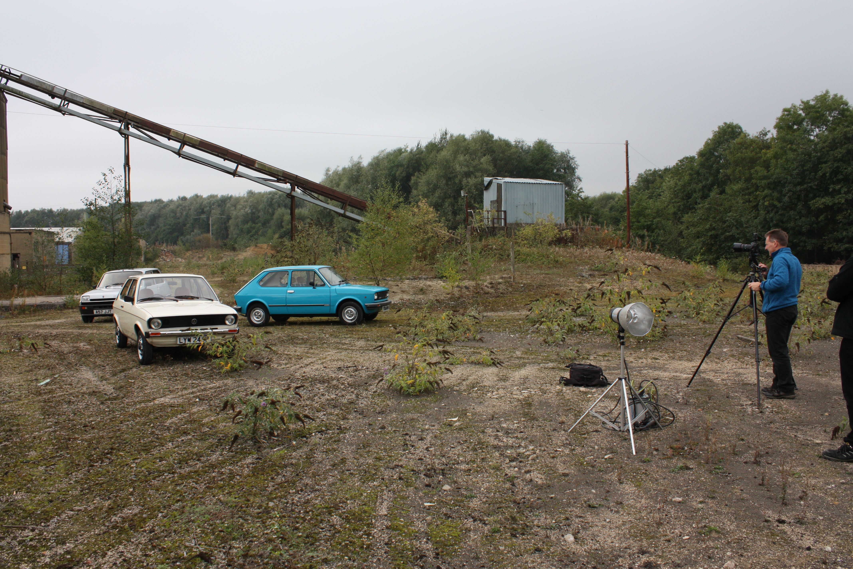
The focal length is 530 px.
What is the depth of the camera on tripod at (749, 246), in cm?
606.2
